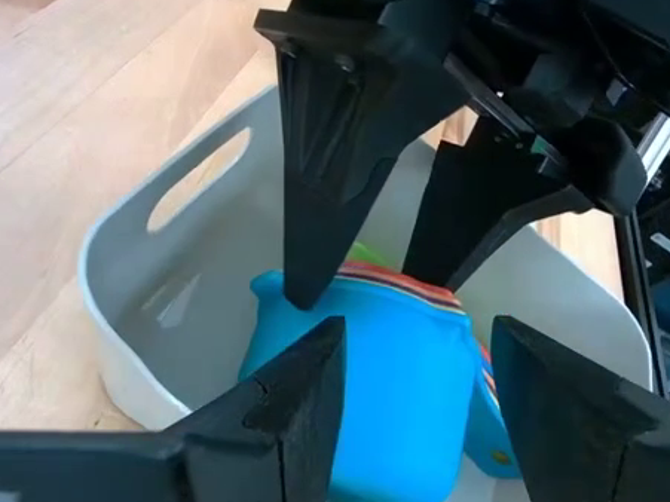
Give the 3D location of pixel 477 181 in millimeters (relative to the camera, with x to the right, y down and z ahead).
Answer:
(54, -26, 178)

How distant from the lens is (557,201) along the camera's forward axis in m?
0.168

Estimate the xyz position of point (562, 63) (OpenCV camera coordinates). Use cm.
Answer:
(6.1, -5.0, 12.4)

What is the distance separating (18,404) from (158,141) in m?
0.134

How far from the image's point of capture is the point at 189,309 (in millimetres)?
211

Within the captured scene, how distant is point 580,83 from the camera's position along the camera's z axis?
128 millimetres

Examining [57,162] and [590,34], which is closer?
[590,34]

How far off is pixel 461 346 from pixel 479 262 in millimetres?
36

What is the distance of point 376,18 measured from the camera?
0.102 meters

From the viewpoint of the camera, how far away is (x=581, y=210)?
0.172 m

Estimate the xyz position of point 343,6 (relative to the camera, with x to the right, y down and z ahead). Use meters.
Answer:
(0.002, -0.057, 0.112)

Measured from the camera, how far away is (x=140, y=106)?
0.255 m

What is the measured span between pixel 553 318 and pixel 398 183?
9.7 centimetres

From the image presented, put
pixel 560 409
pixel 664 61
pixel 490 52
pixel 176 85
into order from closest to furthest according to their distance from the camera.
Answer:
pixel 560 409 → pixel 664 61 → pixel 490 52 → pixel 176 85

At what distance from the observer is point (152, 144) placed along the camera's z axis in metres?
0.246

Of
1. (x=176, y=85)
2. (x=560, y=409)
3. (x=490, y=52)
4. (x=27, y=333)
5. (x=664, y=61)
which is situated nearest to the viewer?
(x=560, y=409)

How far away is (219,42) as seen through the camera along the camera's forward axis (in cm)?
30.6

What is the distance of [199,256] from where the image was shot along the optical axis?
0.726 feet

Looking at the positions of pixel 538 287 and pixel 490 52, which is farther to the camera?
pixel 538 287

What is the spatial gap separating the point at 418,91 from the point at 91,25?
23.2cm

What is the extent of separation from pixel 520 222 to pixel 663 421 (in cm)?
12.1

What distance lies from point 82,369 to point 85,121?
12.0 cm
